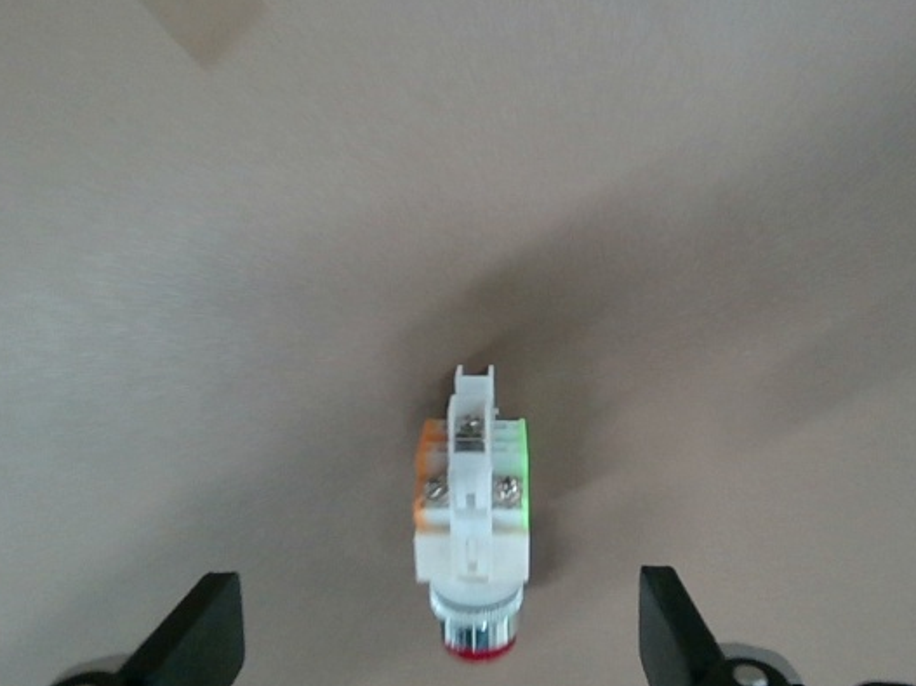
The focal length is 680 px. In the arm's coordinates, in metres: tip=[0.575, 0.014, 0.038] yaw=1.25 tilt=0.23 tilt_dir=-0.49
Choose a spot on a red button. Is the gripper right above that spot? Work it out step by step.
Red button: at (471, 513)
Going straight down, the gripper lands at: (448, 559)
Error right in the image ≈ 0.007 m
Error up in the image ≈ 0.014 m
Image right, in the arm's axes = (cos(yaw), sin(yaw)) = (cos(1.25), sin(1.25)) = (0.315, 0.949)
Image up, in the arm's axes = (-sin(yaw), cos(yaw)) = (-0.949, 0.315)
Move = error right × image right + error up × image up = 0.007 × (0.315, 0.949) + 0.014 × (-0.949, 0.315) = (-0.011, 0.011) m
New position = tip + move = (0.575, 0.014) + (-0.011, 0.011) = (0.564, 0.025) m
Length of the move = √((-0.011)² + 0.011²) = 0.016 m
Lined up (within 0.02 m)? 0.016 < 0.02, so yes
